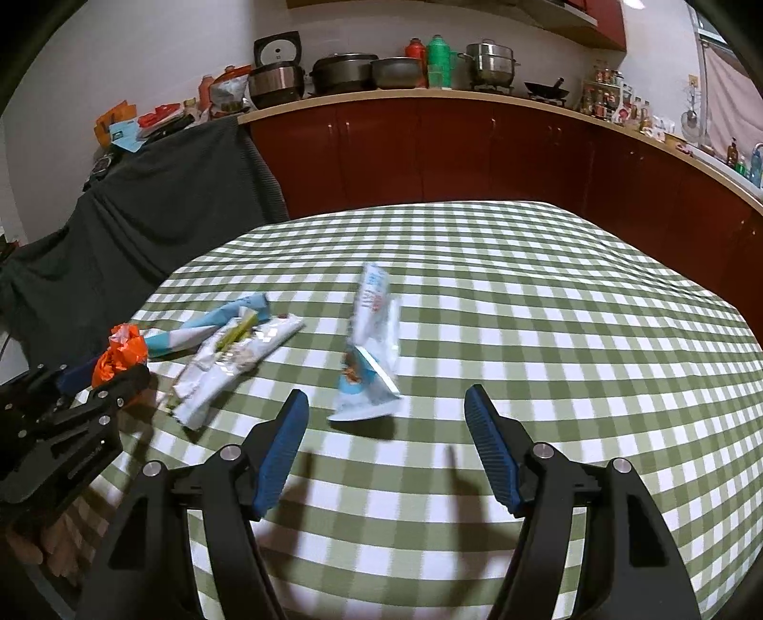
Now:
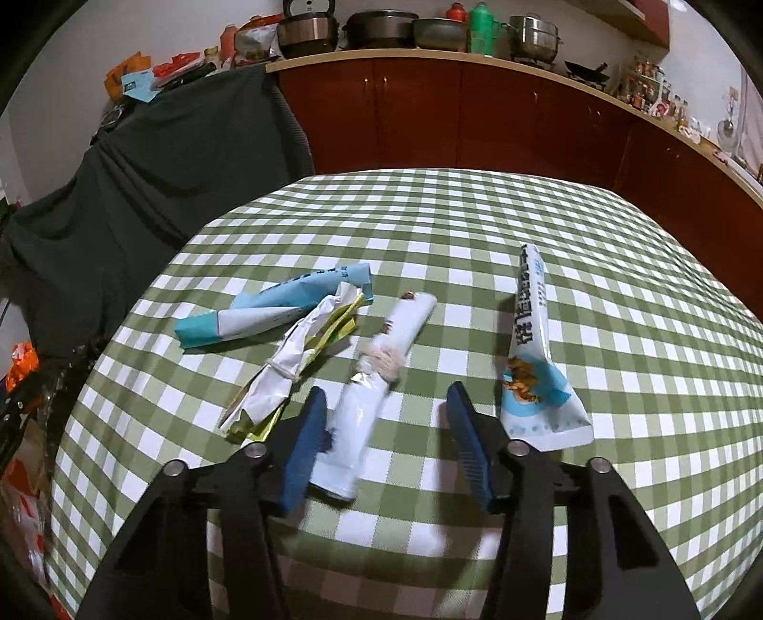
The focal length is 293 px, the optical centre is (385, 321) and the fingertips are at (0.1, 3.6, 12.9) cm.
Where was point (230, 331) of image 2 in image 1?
[176, 344]
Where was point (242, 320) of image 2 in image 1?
[183, 336]
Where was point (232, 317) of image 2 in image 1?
[178, 334]
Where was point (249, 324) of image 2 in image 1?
[187, 338]
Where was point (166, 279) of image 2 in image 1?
[143, 313]
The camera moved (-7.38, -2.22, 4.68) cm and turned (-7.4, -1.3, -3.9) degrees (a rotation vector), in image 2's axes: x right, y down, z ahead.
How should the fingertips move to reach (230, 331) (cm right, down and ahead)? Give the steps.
Same point in image 1: (176, 344)
Lens distortion: too large to triangulate
Estimated depth ≈ 13.9 cm
Right of the camera ≈ -8.2 cm
Down from the camera ≈ 0.6 cm
From the fingertips = (right, down, depth) - fingertips = (-8.2, 0.6, 13.9) - (0.1, 3.6, 12.9) = (-8.3, -3.0, 1.0) cm
Would closing now pinch that exact spot? no
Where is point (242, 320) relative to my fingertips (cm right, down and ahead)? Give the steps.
Same point in image 1: (183, 336)
Lens distortion: too large to triangulate
Estimated depth ≈ 14.0 cm
Right of the camera ≈ -7.5 cm
Down from the camera ≈ 0.0 cm
From the fingertips = (right, down, depth) - fingertips = (-7.5, 0.0, 14.0) - (0.1, 3.6, 12.9) = (-7.6, -3.6, 1.1) cm
Would closing now pinch that exact spot? no
